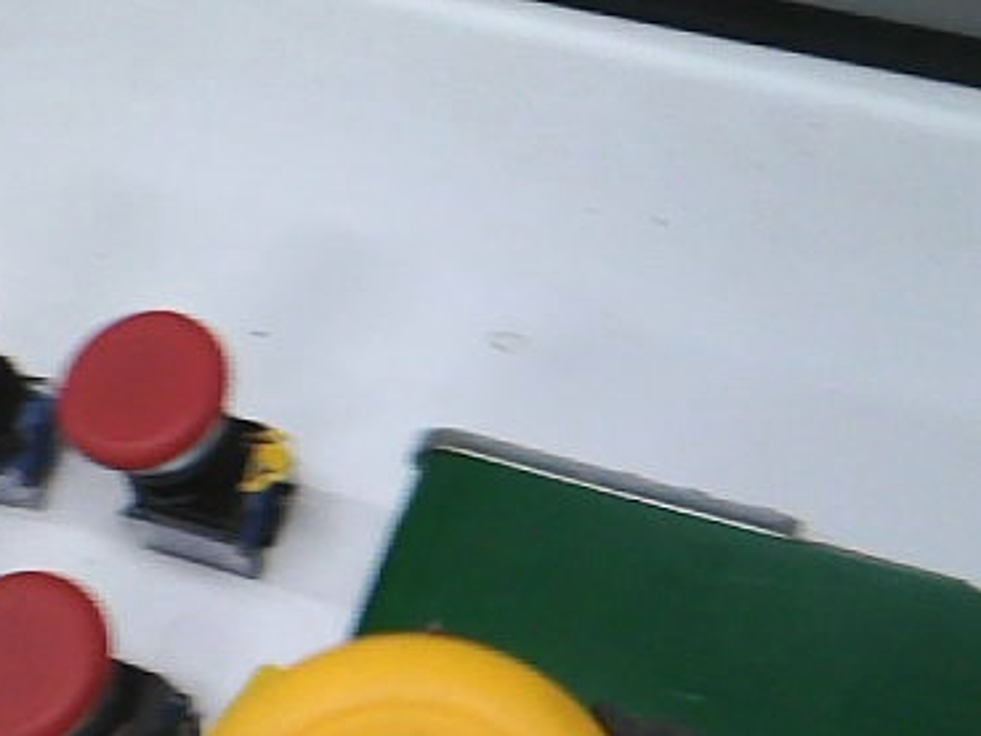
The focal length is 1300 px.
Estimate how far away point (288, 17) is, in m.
0.413
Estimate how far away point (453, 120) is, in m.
0.391
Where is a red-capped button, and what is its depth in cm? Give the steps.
Pixel: (150, 381)
Edge pixels: (98, 462), (192, 320)
Size in pixels = √((192 − 98)² + (462 − 320)²) = 170 px
Physical size ≈ 3.7 cm
Distance from the camera = focal length × physical size ÷ size in pixels = 1300 × 3.7 ÷ 170 = 28.3 cm
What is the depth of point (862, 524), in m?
0.329
